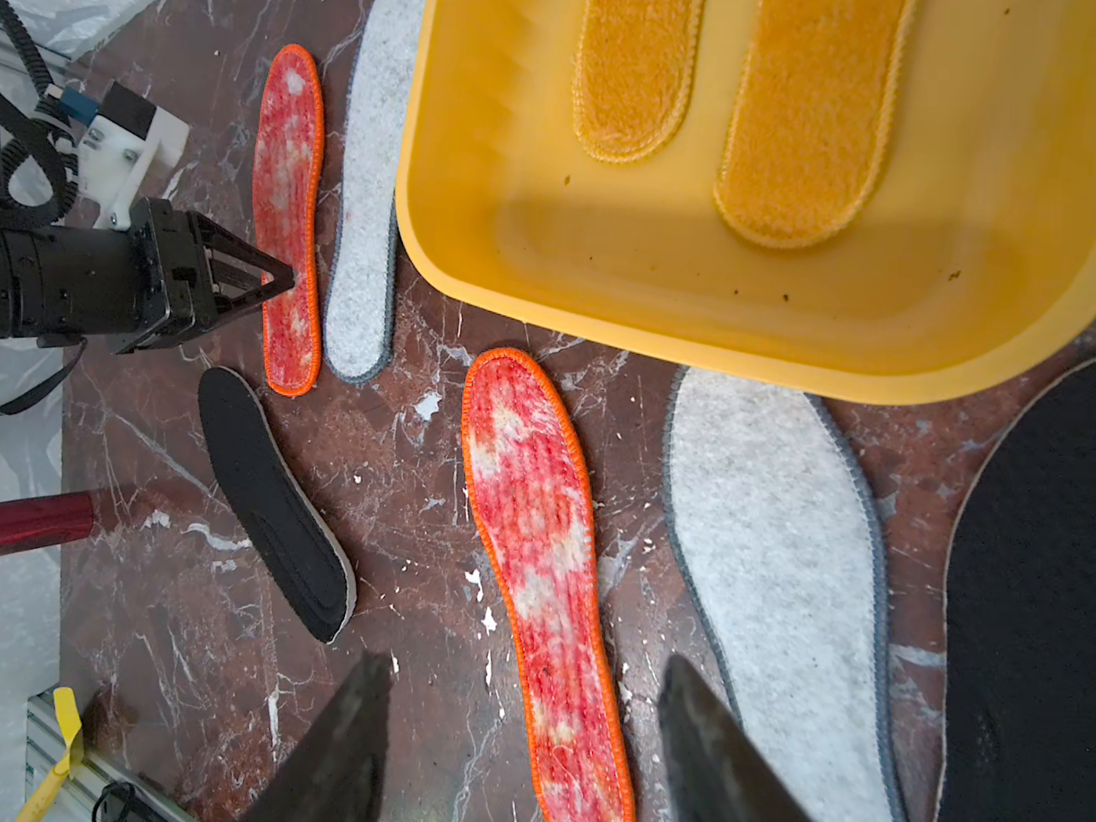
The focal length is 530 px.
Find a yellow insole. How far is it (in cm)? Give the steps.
Location: (637, 47)
Opposite edges: (584, 20), (697, 37)
Span in the image = √((697 - 584)² + (37 - 20)²) = 114 px
Physical span ≈ 5.6 cm
Distance = focal length × physical span / span in the image = 530 × 5.6 / 114 = 26.0 cm
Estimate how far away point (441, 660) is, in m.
0.32
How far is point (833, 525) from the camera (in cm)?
21.2
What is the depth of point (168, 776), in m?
0.48
